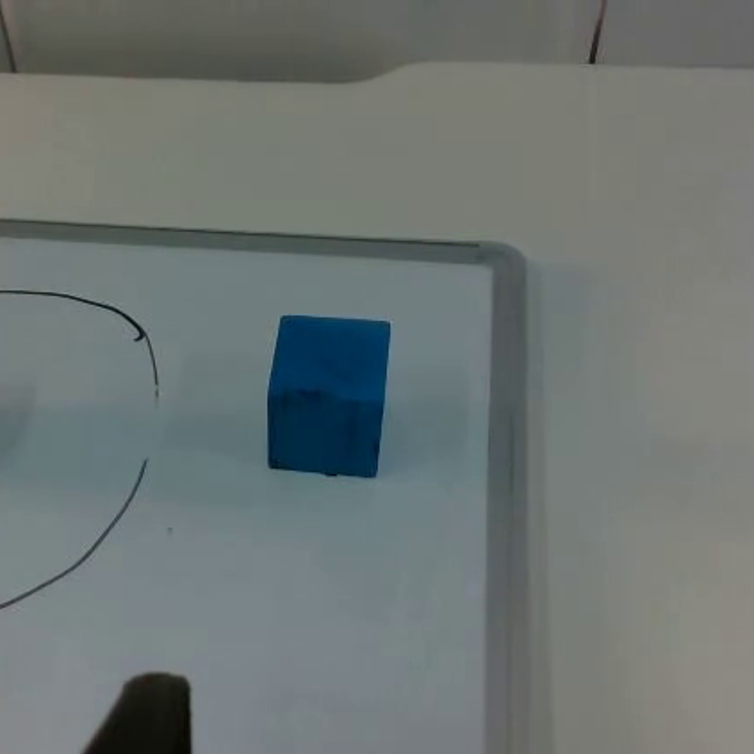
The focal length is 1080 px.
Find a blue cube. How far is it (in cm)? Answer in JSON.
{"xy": [330, 393], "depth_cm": 44.3}
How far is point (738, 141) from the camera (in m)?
0.630
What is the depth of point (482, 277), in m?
0.560
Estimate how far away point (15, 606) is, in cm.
44.5
